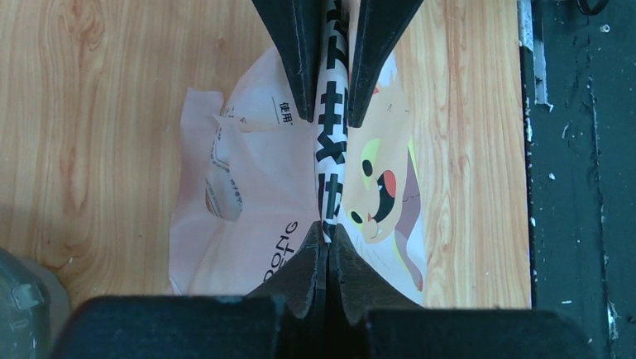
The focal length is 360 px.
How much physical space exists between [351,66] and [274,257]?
8.5cm

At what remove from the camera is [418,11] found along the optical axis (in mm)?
314

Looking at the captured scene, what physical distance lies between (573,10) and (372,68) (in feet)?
1.067

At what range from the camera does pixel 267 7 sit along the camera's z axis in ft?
0.344

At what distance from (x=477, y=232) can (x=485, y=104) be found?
11.1cm

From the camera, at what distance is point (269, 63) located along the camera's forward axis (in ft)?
0.535

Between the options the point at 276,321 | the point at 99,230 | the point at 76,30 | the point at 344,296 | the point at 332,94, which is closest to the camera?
the point at 276,321

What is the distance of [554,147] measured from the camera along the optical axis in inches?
11.94

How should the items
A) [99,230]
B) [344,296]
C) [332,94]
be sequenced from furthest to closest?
[99,230]
[332,94]
[344,296]

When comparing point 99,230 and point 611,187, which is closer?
point 99,230

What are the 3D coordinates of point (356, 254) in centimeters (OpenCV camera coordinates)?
(1.2, 2.4, 11.3)

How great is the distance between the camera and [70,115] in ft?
0.913

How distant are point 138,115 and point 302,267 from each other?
0.240 m

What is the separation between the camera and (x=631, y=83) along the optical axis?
0.315m

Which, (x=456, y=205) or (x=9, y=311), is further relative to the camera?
(x=456, y=205)

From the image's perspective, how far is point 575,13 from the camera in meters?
0.322

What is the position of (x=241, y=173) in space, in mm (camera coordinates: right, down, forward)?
(-37, -3, 175)

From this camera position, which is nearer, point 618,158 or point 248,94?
point 248,94

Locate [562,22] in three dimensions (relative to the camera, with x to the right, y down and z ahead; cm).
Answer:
(22.5, -14.5, 32.1)

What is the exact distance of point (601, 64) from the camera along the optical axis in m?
0.316

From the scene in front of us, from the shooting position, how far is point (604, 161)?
0.992 feet

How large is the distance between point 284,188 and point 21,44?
0.268 m

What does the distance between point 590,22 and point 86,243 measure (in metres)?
0.467
